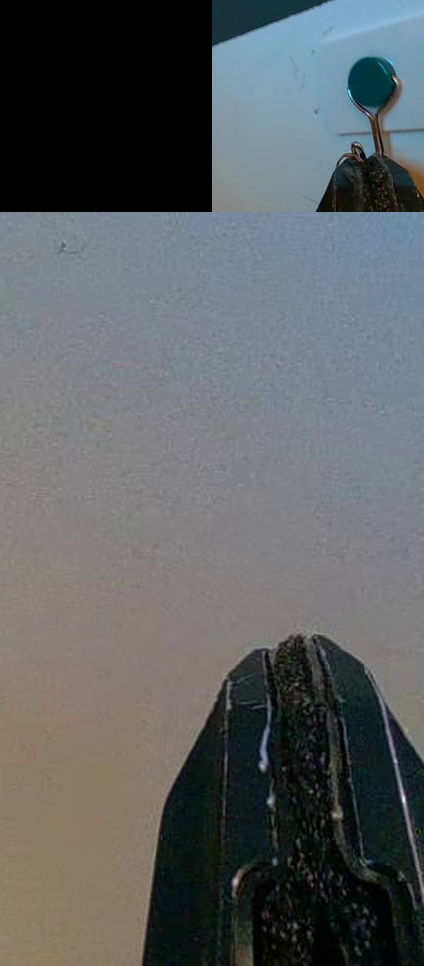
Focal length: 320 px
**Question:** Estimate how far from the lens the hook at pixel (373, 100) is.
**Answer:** 11.6 cm

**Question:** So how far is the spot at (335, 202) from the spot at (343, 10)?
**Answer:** 7.7 cm

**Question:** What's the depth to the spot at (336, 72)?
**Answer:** 12.9 cm

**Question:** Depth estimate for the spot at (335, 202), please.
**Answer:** 8.0 cm

